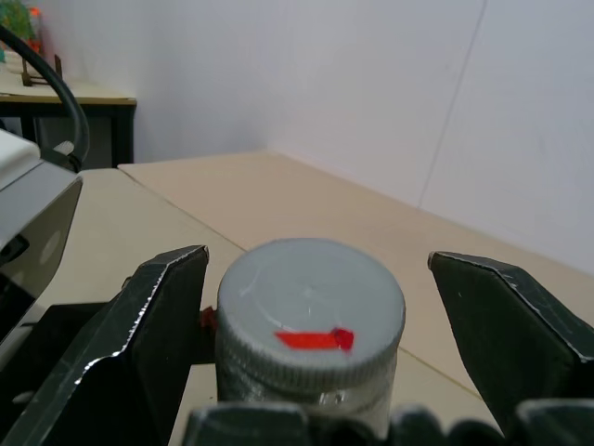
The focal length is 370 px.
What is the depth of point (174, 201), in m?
0.549
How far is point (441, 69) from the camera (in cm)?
64.6
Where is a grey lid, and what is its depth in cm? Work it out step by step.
Pixel: (311, 301)
Edge pixels: (218, 311), (403, 316)
Apparent size = sqrt((403 - 218)**2 + (316 - 311)**2) = 185 px
Actual size ~ 4.2 cm
Depth = focal length * actual size / apparent size = 370 * 4.2 / 185 = 8.4 cm
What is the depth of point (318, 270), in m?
0.087
